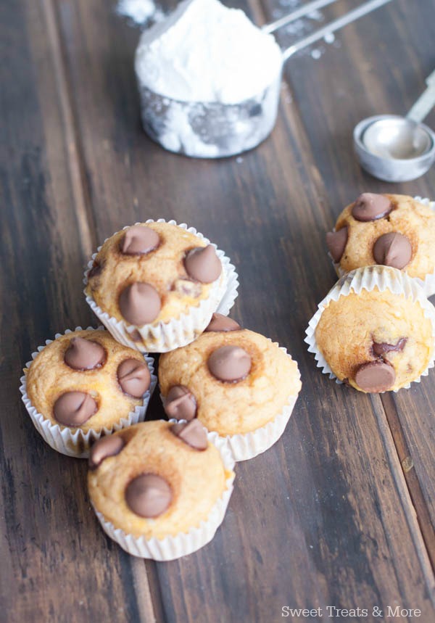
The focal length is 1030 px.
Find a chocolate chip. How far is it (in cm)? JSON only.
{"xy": [148, 495], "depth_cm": 30.1}
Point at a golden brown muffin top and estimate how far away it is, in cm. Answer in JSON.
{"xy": [156, 481], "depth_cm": 30.4}
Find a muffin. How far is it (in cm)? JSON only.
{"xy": [157, 284], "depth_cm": 32.6}
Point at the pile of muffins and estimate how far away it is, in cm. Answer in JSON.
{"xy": [194, 385], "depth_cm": 33.1}
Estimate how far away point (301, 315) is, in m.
0.390
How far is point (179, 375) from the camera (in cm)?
33.6
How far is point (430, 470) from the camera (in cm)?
34.9
